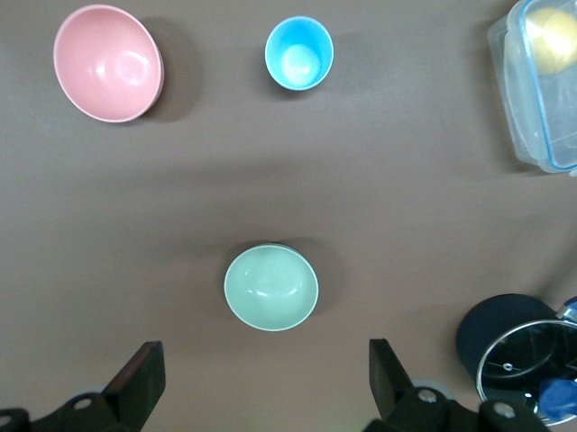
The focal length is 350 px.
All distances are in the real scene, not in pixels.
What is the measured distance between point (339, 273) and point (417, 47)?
1.095 ft

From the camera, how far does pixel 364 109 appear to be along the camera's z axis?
47.4 cm

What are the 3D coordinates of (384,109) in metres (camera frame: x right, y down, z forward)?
(0.127, -0.147, 0.472)

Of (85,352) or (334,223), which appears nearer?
(334,223)

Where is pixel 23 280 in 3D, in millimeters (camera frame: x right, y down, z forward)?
(-444, 105, 575)

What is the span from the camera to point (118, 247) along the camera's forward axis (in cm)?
55.0

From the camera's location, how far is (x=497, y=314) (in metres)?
0.501

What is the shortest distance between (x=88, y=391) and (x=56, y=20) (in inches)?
23.93

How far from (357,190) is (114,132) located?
0.360 m

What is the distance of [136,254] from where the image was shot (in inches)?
21.70

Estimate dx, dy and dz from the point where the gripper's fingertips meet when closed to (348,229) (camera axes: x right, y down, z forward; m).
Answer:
(0.097, -0.041, 0.358)

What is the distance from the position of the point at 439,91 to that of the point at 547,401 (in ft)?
1.382

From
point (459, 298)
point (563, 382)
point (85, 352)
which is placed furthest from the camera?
point (85, 352)

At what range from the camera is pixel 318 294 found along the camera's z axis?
554mm

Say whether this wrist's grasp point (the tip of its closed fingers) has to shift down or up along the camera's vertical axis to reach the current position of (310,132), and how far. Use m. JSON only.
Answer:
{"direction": "up", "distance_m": 0.178}

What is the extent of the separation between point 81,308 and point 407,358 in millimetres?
553

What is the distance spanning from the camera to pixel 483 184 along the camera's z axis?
1.614 ft

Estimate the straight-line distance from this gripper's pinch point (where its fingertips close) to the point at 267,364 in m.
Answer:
0.473

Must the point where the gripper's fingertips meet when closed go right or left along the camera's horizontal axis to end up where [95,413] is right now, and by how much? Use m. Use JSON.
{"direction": "left", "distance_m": 0.045}

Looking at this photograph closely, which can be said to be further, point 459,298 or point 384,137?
point 459,298

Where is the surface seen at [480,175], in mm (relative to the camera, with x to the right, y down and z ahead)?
(268, -60, 489)

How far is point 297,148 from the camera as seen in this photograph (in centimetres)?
49.3

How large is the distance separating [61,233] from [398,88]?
0.551 meters

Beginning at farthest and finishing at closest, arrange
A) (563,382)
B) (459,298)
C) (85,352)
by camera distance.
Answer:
(85,352) → (459,298) → (563,382)

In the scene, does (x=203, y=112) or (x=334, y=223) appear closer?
(x=203, y=112)

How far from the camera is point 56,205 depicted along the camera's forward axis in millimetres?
536

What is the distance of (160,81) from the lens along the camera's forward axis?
17.46 inches
